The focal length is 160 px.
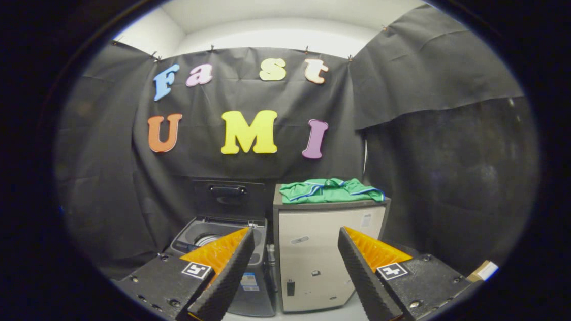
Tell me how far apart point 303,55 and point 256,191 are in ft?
3.803

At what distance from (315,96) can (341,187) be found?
77.2 cm

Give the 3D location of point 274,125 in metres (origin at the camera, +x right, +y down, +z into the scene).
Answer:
(-0.075, -0.256, 1.017)

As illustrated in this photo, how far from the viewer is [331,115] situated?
104.8 cm

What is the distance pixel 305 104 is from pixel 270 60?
19.15 inches

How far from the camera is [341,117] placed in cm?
104.4

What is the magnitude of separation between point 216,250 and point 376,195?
0.482m

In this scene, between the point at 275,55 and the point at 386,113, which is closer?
the point at 386,113

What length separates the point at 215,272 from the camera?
0.068m

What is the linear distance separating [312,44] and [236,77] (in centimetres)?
70.0

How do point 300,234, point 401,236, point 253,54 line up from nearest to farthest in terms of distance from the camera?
point 300,234
point 401,236
point 253,54

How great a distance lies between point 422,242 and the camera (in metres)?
0.488

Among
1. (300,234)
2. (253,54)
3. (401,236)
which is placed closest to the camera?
(300,234)

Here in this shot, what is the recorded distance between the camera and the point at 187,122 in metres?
0.987

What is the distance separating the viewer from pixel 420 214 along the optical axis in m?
0.551

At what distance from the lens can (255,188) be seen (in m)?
0.724

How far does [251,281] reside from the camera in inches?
15.82

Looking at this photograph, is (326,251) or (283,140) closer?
(326,251)

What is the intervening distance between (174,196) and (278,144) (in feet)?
2.995

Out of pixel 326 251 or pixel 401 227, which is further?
pixel 401 227

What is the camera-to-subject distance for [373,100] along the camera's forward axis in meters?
0.794

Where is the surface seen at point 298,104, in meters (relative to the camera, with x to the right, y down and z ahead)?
(0.082, -0.420, 1.017)

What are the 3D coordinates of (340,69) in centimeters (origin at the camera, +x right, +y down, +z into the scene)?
(40.3, -82.5, 103.2)
